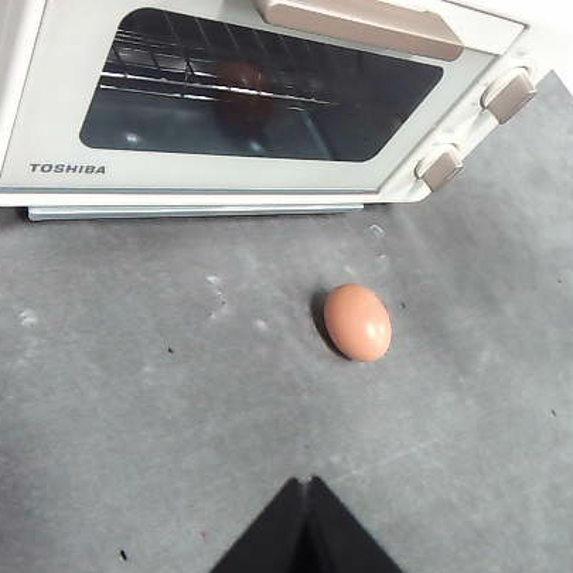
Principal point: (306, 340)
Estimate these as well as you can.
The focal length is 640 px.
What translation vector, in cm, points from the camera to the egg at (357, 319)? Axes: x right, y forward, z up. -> 3.5, 44.8, 1.5
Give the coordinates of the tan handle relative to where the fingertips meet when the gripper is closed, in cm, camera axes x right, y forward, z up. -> 2.9, 18.2, 18.0
